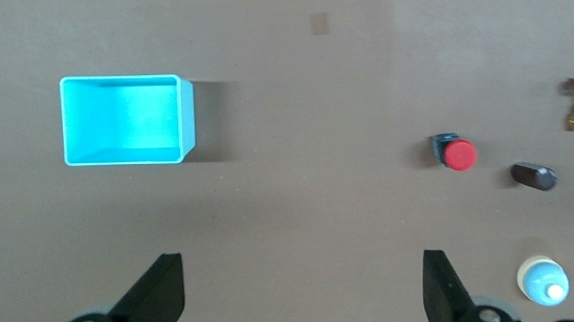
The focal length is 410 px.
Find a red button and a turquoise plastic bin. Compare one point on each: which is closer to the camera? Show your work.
Red button: at (459, 153), depth ≈ 49.1 cm
Turquoise plastic bin: at (122, 119), depth ≈ 55.6 cm
Compare the depths: 49.1 < 55.6
Closer to the camera: red button
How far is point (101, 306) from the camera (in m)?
0.573
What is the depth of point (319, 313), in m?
0.578
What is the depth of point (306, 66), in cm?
55.6
